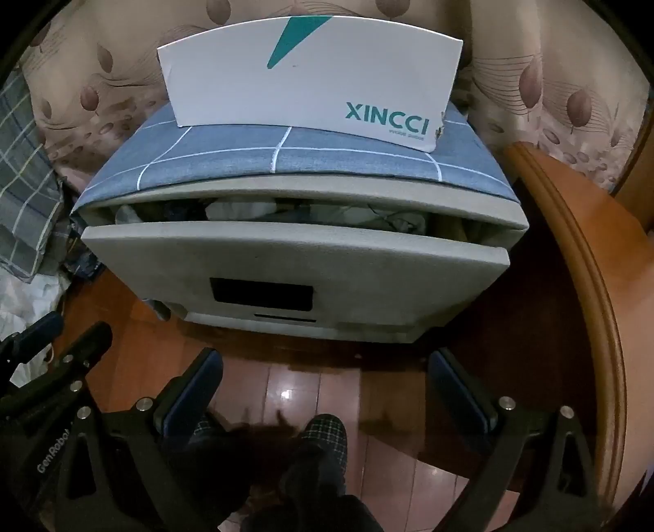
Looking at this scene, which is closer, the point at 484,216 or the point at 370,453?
the point at 484,216

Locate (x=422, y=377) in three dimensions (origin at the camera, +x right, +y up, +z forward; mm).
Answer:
(230, -226, 513)

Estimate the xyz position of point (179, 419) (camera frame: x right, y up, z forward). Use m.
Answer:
(-0.046, -0.046, 0.064)

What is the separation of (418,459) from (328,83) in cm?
64.9

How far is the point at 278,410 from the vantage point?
481 mm

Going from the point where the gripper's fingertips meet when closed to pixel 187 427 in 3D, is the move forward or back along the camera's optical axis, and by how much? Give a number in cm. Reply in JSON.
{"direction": "back", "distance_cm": 6.2}

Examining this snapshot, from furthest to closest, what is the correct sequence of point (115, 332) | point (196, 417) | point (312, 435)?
point (115, 332) → point (312, 435) → point (196, 417)

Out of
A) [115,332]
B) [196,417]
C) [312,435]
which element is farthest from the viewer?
[115,332]

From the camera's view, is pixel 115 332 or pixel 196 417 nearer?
pixel 196 417

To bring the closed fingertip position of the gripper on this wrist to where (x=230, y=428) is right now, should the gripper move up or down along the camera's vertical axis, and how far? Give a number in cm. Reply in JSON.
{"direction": "down", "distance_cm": 29.1}

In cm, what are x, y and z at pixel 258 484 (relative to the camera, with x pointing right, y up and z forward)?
(-13.4, -44.1, 39.4)

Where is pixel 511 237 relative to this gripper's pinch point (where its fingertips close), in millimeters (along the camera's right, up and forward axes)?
(170, 73, 48)

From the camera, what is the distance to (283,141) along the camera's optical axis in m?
0.185

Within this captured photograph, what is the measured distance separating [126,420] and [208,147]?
0.694ft

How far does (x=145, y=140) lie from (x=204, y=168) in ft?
0.524

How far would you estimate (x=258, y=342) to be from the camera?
55.7cm

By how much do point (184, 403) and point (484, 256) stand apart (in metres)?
0.212

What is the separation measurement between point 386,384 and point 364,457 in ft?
0.571

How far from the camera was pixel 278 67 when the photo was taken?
0.493ft

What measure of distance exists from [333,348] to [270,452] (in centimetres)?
27.5

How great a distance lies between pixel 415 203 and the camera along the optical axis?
0.537ft

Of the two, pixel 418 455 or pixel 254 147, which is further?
pixel 418 455

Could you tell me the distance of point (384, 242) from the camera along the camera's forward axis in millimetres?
175

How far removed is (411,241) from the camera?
0.175 metres

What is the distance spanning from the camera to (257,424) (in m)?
0.465

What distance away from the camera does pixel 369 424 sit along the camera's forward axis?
18.40 inches

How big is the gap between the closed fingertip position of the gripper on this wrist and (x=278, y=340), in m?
0.455
